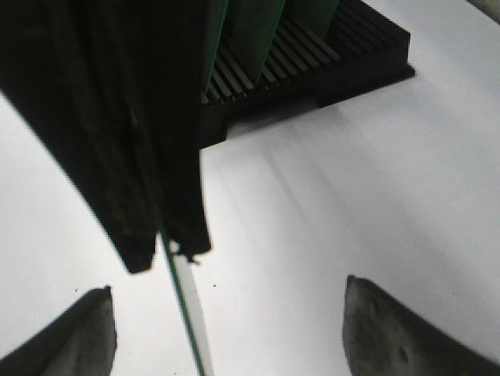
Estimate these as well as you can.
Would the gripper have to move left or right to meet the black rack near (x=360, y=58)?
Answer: right
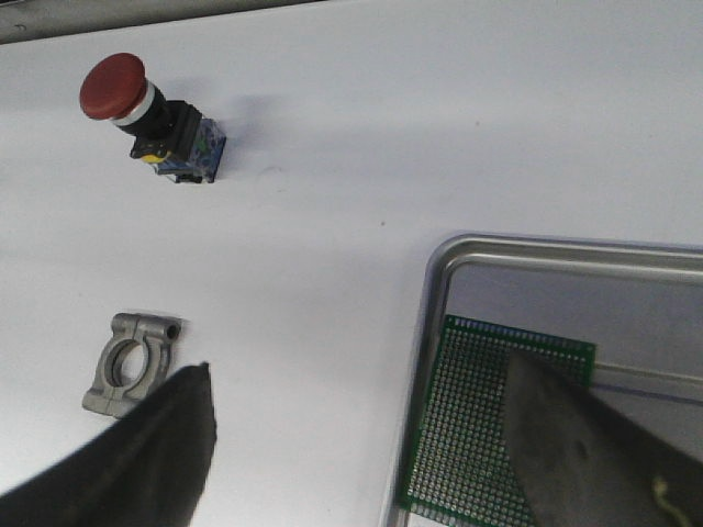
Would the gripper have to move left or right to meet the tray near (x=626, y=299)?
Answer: right
